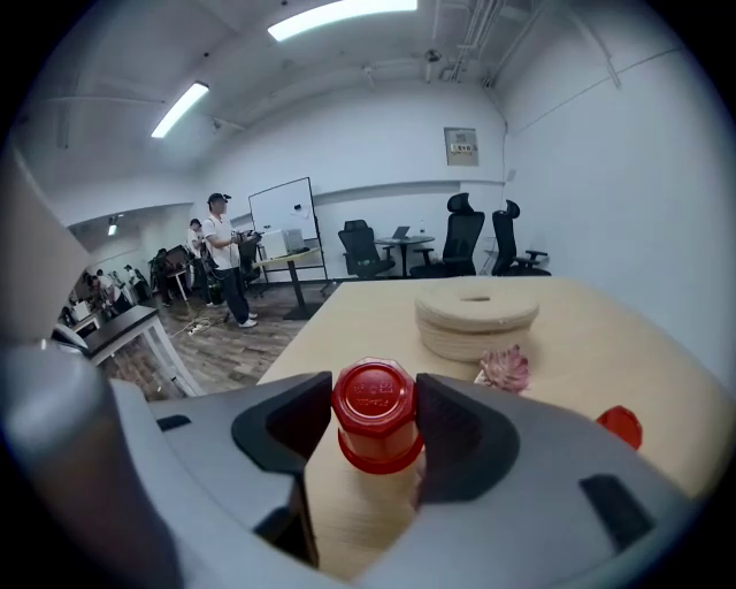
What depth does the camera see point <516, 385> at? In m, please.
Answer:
around 0.130 m
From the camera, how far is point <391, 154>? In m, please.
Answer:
around 1.987 m
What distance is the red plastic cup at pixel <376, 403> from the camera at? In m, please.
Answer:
around 0.083 m
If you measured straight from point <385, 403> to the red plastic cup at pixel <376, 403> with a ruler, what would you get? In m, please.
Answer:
around 0.005 m
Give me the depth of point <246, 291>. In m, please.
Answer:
around 3.035 m
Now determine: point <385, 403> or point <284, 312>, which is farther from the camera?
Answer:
point <284, 312>
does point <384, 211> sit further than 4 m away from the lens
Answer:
no
